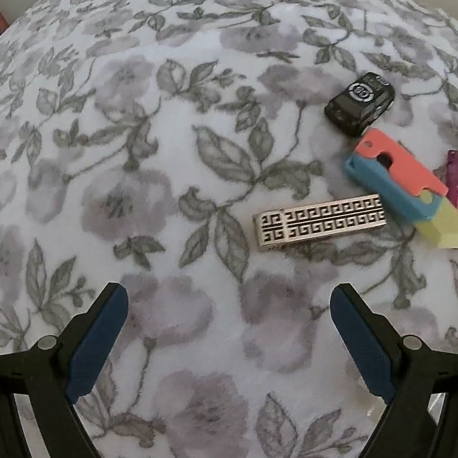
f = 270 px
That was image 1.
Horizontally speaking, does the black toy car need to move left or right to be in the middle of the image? left
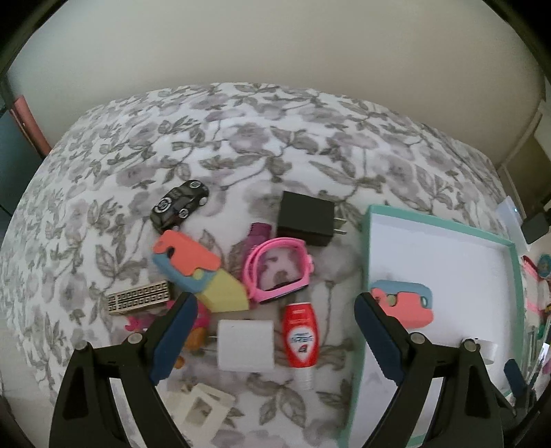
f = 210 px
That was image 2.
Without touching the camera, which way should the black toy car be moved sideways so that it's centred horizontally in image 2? right
